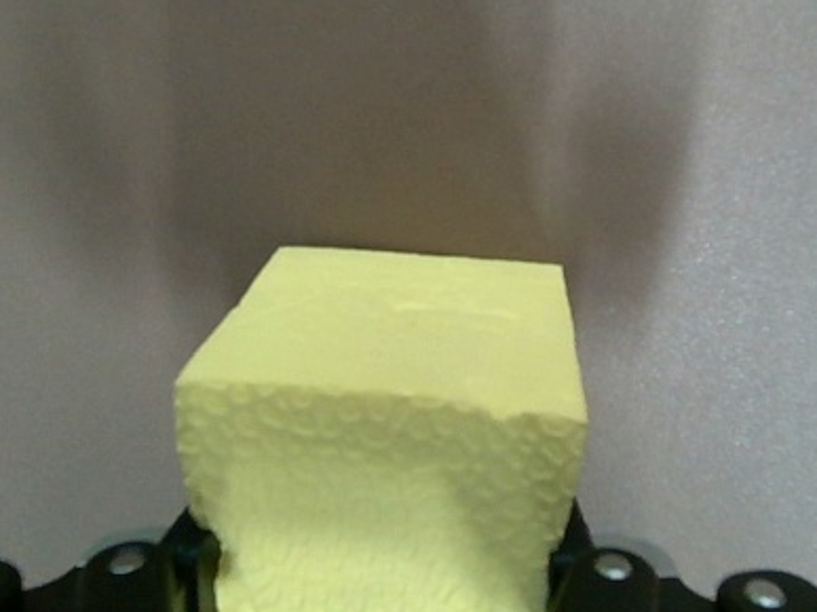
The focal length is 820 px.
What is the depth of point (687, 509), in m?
0.18
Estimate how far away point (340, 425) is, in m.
0.11
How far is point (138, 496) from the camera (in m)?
0.20
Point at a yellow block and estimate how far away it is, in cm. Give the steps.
Location: (381, 412)
Endpoints: (184, 476), (577, 476)
Size in the image = 577 − 184 = 393 px
Real size ≈ 5.7 cm
Depth = focal length × real size ÷ size in the image = 820 × 5.7 ÷ 393 = 11.9 cm
